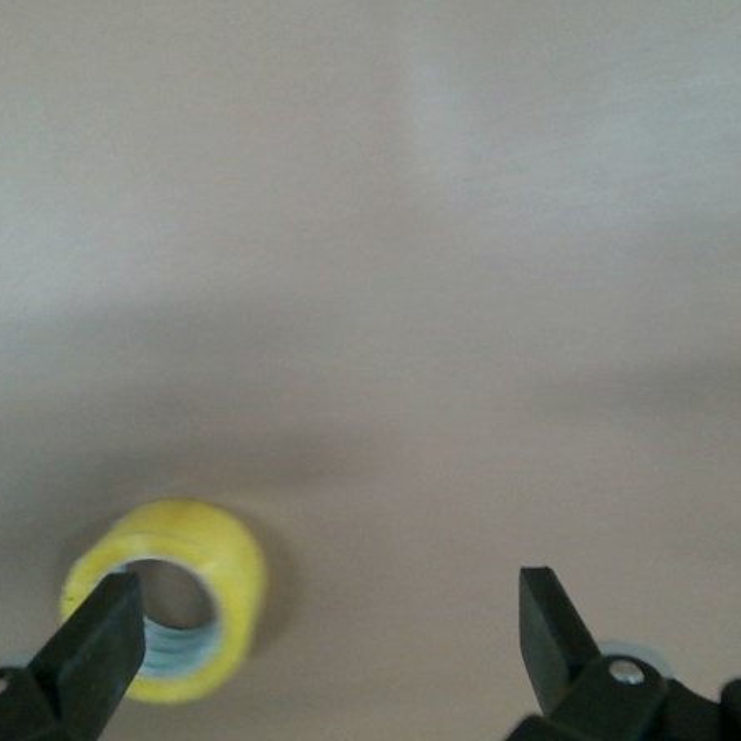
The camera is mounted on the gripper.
The tape at [191, 534] sits 23.0 cm from the gripper's fingertips.
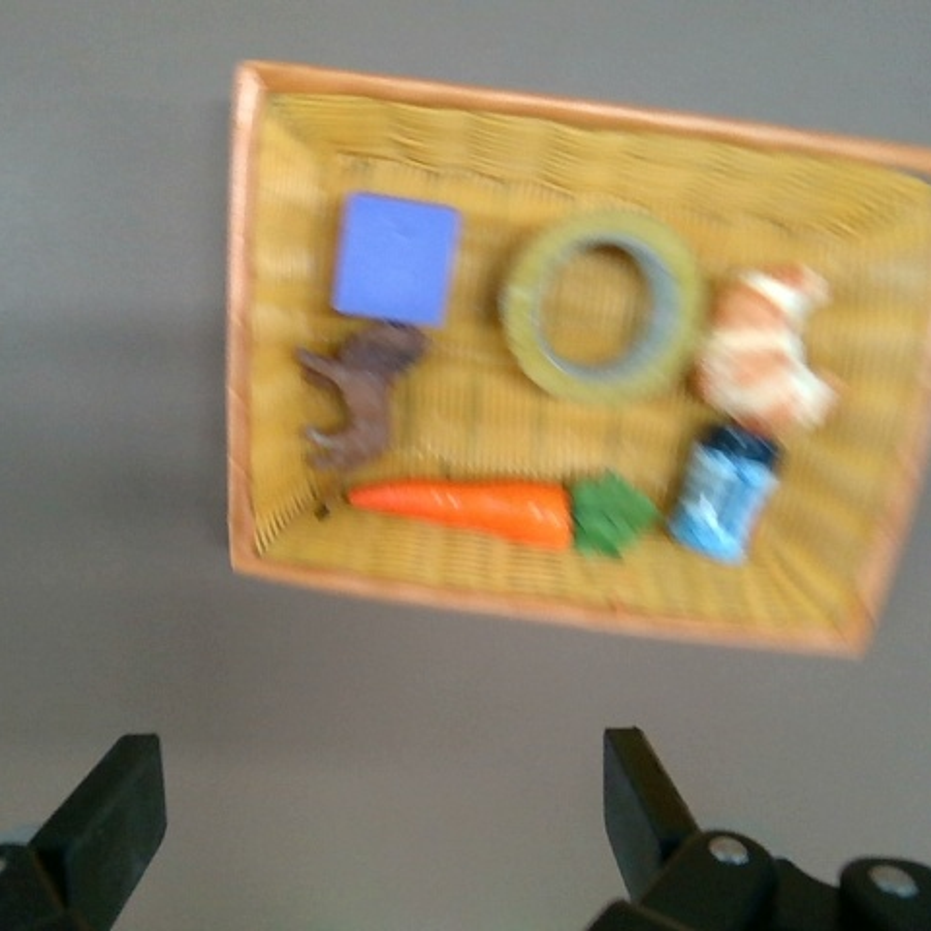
The brown basket at [889, 218] sits 42.2 cm from the gripper's fingertips.
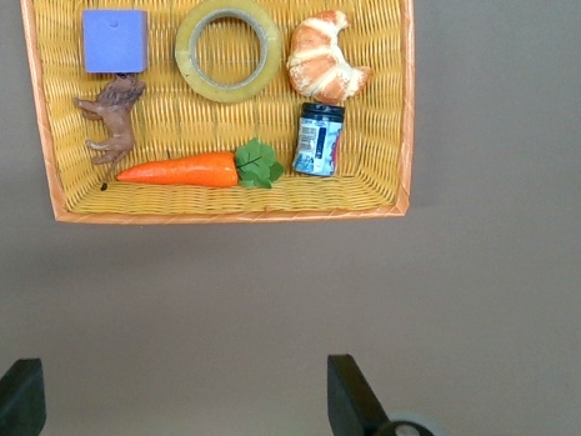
The tape at [223, 5] sits 43.9 cm from the gripper's fingertips.
